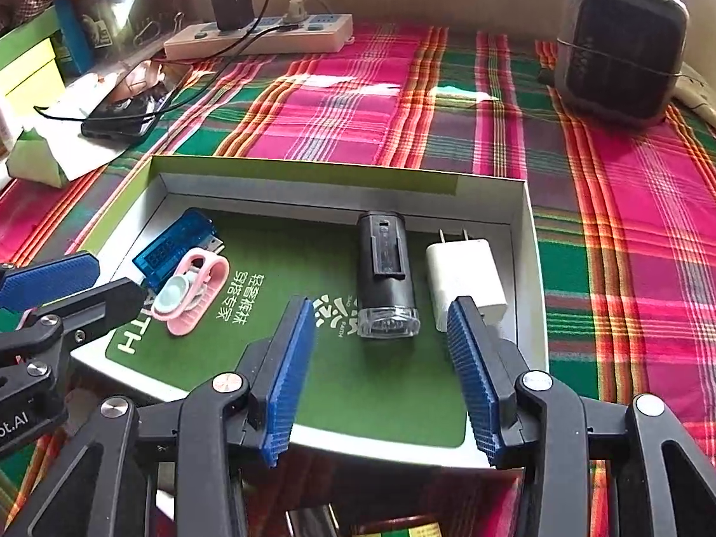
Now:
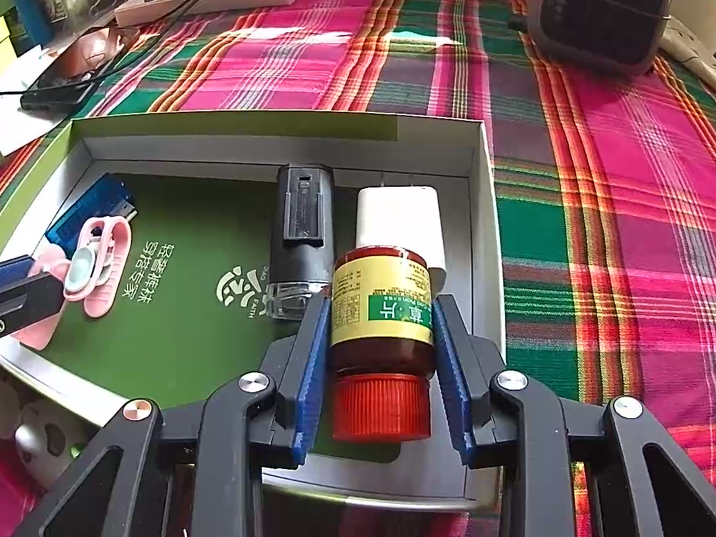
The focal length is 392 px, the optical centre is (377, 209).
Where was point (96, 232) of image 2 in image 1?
[195, 264]
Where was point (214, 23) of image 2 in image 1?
[267, 65]
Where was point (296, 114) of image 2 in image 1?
[368, 169]
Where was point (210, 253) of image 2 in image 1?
[297, 282]
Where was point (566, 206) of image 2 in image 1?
[588, 247]
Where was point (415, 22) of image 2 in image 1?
[455, 76]
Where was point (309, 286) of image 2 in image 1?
[396, 311]
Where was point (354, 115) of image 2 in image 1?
[419, 172]
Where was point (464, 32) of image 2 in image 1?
[499, 86]
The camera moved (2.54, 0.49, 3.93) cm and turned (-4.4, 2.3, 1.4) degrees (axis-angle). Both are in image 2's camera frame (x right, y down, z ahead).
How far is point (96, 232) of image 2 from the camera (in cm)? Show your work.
Match in image 1: (195, 264)
Lens distortion: too large to triangulate
Depth ≈ 14.9 cm
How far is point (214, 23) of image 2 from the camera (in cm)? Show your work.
Match in image 1: (267, 65)
Lens distortion: too large to triangulate
Depth ≈ 34.3 cm
